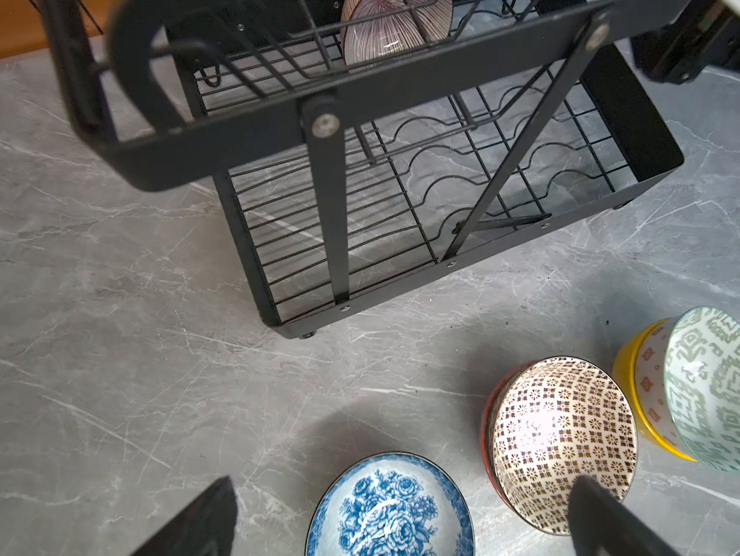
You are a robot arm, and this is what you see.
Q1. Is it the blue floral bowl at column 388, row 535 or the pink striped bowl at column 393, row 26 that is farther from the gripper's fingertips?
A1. pink striped bowl

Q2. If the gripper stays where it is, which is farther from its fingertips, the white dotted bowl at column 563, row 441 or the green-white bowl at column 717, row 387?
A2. green-white bowl

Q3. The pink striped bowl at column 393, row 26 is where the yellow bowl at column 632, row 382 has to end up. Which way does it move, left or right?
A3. left

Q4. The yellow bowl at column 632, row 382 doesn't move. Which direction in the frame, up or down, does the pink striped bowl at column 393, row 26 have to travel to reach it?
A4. down

